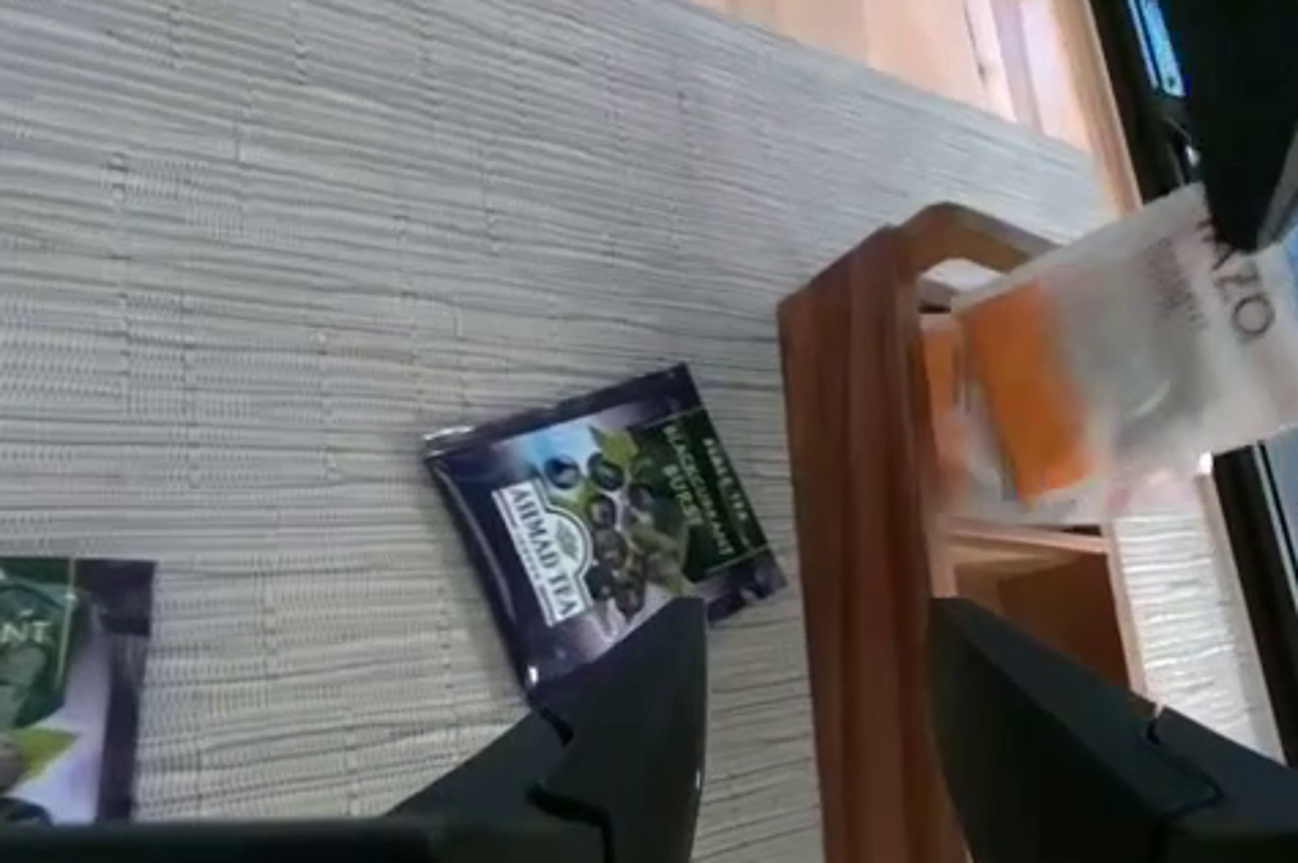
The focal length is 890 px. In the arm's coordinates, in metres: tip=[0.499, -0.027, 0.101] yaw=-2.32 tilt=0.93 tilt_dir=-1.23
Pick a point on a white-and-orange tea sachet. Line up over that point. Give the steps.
White-and-orange tea sachet: pixel (1102, 356)
Spot straight below the gripper: (540, 743)
Gap right in the image ≈ 0.115 m
Gap up in the image ≈ 0.097 m
Image right, in the arm's axes = (cos(yaw), sin(yaw)) = (cos(-2.32), sin(-2.32)) = (-0.681, -0.732)
Image up, in the arm's axes = (-sin(yaw), cos(yaw)) = (0.732, -0.681)
Move = gap right × image right + gap up × image up = 0.115 × (-0.681, -0.732) + 0.097 × (0.732, -0.681) = (-0.007, -0.150) m
Target = tip + move = (0.499, -0.027) + (-0.007, -0.150) = (0.492, -0.177) m
Distance to move = √((-0.007)² + (-0.150)²) = 0.150 m
Lined up already (within 0.02 m)? 0.150 ≥ 0.02, so no
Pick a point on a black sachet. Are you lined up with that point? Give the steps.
Black sachet: pixel (610, 520)
Spot straight below the gripper: (540, 743)
Gap right in the image ≈ 0.012 m
Gap up in the image ≈ 0.053 m
Image right, in the arm's axes = (cos(yaw), sin(yaw)) = (cos(-2.32), sin(-2.32)) = (-0.681, -0.732)
Image up, in the arm's axes = (-sin(yaw), cos(yaw)) = (0.732, -0.681)
Move = gap right × image right + gap up × image up = 0.012 × (-0.681, -0.732) + 0.053 × (0.732, -0.681) = (0.031, -0.045) m
Target = tip + move = (0.499, -0.027) + (0.031, -0.045) = (0.530, -0.072) m
Distance to move = √(0.031² + (-0.045)²) = 0.055 m
Lined up (within 0.02 m)? 0.055 ≥ 0.02, so no
